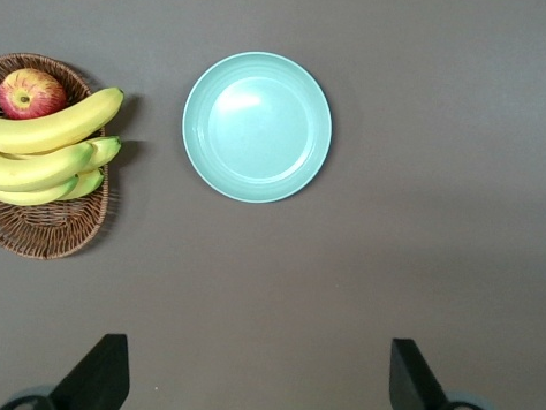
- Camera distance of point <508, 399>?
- 65.9 centimeters.
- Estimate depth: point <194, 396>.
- About 69.8 centimeters.
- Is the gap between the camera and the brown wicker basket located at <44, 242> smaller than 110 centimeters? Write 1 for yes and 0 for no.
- 1
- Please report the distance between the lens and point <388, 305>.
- Roughly 64.6 centimeters from the viewpoint.
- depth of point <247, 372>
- Maybe 68.4 centimeters.
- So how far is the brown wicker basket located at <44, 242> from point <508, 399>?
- Approximately 72.1 centimeters.
